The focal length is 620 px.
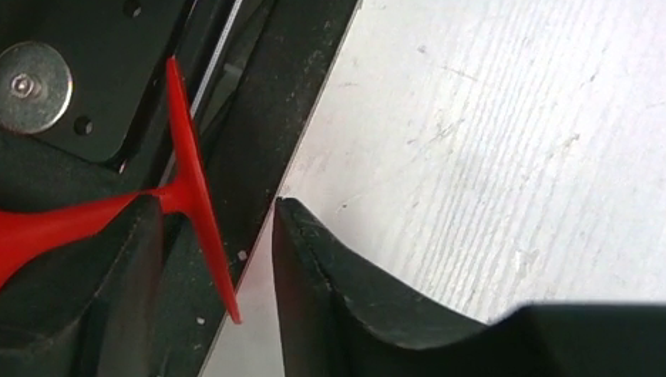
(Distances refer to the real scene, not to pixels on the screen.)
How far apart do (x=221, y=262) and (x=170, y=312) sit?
0.033 meters

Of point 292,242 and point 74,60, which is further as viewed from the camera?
point 74,60

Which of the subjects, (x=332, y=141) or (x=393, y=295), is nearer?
(x=393, y=295)

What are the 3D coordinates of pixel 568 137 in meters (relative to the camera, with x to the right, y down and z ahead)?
(0.067, -0.015, 0.190)

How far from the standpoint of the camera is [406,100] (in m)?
0.191

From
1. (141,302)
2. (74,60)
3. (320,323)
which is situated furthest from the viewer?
(74,60)

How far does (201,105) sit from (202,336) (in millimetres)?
72

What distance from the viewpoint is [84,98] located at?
7.18 inches

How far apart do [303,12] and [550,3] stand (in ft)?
0.239

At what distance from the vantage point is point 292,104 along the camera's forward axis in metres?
0.193

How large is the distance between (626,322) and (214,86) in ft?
0.561

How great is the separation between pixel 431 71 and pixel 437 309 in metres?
0.111

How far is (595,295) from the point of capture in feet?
0.622

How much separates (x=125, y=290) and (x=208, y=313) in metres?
0.103

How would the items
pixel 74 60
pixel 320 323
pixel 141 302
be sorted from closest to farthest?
pixel 320 323, pixel 141 302, pixel 74 60

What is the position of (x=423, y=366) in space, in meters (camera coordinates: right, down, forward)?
(0.006, 0.012, 0.046)

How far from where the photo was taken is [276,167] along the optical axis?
0.193m

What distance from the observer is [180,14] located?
18.4 cm

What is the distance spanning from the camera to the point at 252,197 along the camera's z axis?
19.3 centimetres

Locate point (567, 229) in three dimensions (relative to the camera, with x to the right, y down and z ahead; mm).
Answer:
(65, 11, 190)

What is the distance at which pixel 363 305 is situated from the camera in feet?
0.287

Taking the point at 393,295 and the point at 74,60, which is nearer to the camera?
the point at 393,295

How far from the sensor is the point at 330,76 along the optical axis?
191mm
